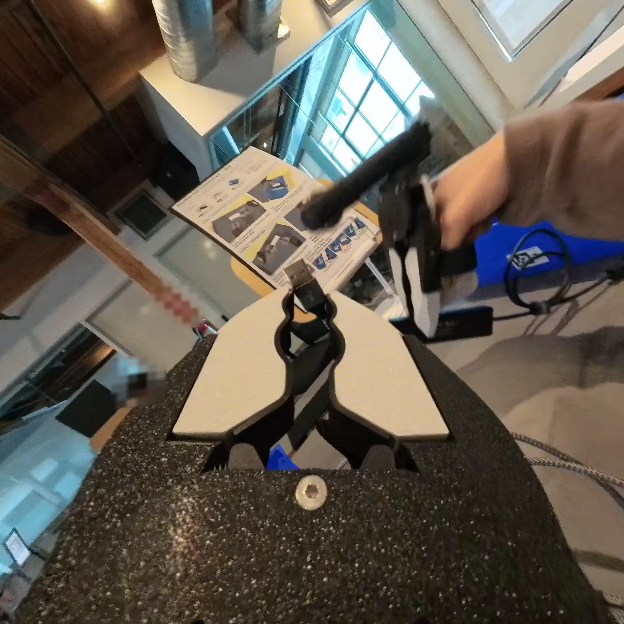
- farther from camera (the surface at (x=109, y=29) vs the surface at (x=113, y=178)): The surface at (x=113, y=178)
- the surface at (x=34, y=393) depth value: 10.9 feet
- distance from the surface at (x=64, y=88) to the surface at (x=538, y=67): 15.8 feet
